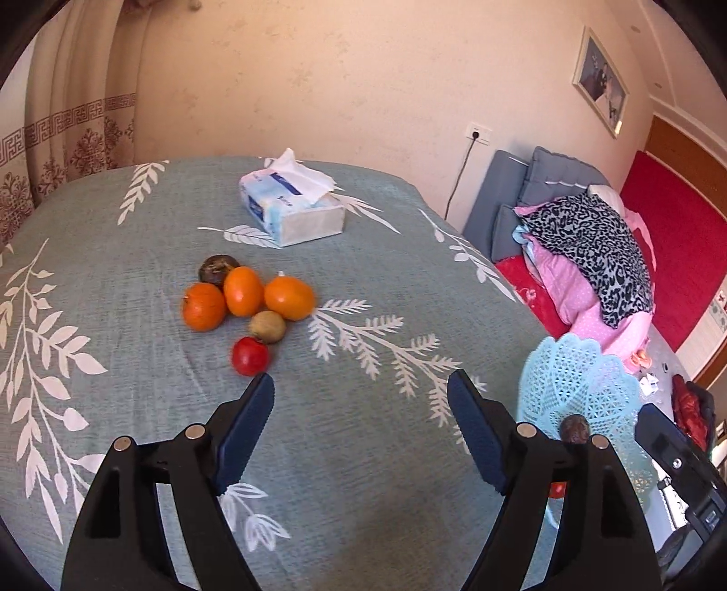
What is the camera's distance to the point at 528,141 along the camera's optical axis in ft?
4.234

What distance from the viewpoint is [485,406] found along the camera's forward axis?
0.085 metres

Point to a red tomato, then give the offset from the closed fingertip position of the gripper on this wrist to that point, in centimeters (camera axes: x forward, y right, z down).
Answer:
(249, 356), offset (4.9, -7.6, 0.4)

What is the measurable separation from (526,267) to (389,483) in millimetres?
1454

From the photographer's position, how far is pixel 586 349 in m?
0.229

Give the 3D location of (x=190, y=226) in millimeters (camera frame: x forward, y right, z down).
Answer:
(292, -211, -92)

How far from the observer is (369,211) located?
430 mm

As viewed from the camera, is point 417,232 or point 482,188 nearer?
point 417,232

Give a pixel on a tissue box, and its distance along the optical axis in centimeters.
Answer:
[291,211], 28.4 centimeters

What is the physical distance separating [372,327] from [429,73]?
122.9cm

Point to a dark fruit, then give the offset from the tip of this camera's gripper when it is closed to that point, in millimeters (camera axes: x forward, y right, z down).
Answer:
(216, 268), offset (97, -129, -63)

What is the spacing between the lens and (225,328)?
214 mm

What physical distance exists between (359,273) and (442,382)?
0.483 ft

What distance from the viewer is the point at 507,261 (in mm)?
1375

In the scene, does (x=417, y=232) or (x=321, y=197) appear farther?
(x=417, y=232)

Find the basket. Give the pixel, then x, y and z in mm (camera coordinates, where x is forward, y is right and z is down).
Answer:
(577, 387), at (230, 241, 96)

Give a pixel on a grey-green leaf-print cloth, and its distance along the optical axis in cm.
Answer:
(136, 363), 16.2 cm

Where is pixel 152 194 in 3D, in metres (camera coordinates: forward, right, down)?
(0.309, -0.309, -0.158)

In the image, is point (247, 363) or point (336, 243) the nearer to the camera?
point (247, 363)

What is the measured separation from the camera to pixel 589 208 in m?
1.133

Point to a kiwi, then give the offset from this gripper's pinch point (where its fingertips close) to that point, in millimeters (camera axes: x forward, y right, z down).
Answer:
(267, 325), offset (75, -71, -15)

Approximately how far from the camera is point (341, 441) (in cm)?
17.4

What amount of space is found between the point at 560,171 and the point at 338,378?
1.751m
